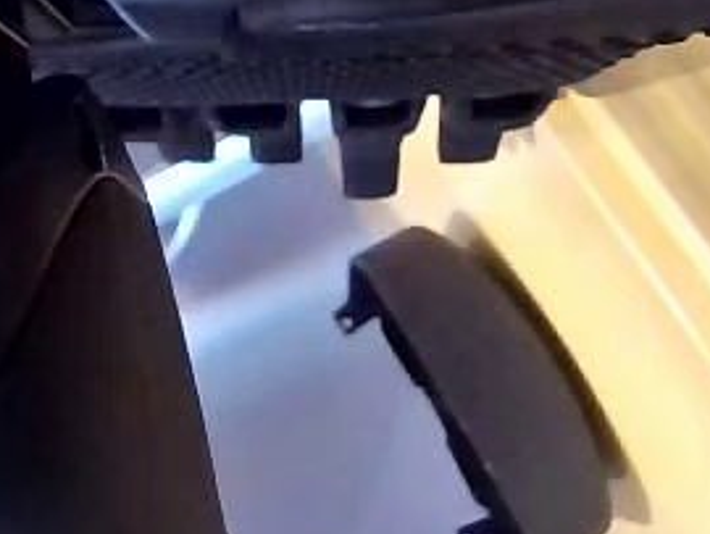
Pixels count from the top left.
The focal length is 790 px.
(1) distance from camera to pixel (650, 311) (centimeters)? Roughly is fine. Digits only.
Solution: 18
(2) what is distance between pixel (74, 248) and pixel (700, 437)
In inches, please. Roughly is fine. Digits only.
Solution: 6
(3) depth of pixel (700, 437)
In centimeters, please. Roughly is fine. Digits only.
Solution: 19
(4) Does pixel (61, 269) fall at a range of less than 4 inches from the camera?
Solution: yes
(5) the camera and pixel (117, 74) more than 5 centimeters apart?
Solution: yes
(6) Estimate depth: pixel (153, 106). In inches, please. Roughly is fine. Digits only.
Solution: 4
